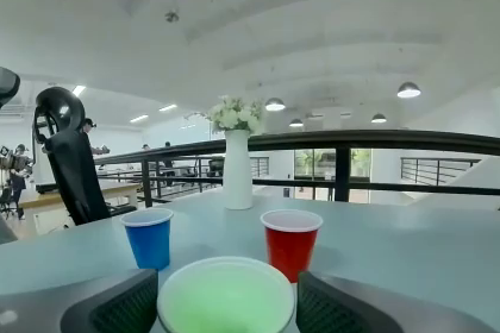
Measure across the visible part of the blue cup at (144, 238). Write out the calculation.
Actual size: about 5.5 cm
Edges: (127, 237), (169, 240)
Apparent size = sqrt((169 - 127)^2 + (240 - 237)^2) = 42 px
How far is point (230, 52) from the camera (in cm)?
372.8
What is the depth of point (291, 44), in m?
3.275
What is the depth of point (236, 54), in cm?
376.6
